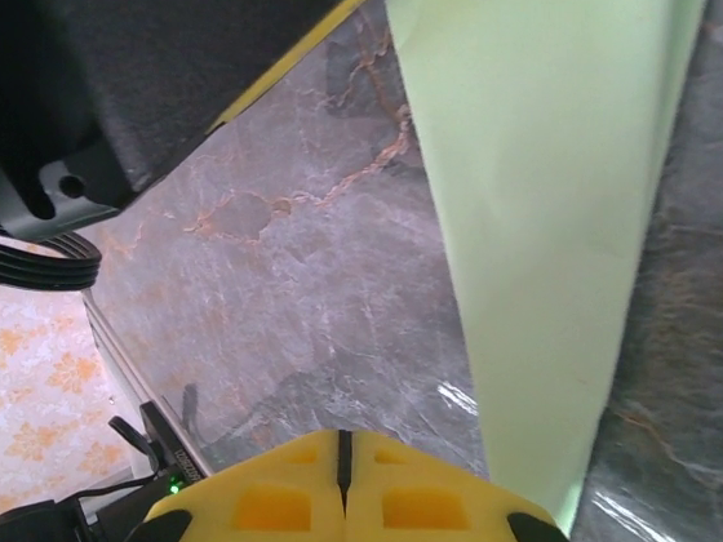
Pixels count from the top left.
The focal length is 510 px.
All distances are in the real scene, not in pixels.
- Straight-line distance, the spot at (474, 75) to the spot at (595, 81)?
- Approximately 0.021 metres
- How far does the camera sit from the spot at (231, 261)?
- Approximately 0.191 metres
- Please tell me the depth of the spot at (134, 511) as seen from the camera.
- Approximately 0.334 metres
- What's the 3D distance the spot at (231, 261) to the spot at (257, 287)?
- Approximately 0.019 metres
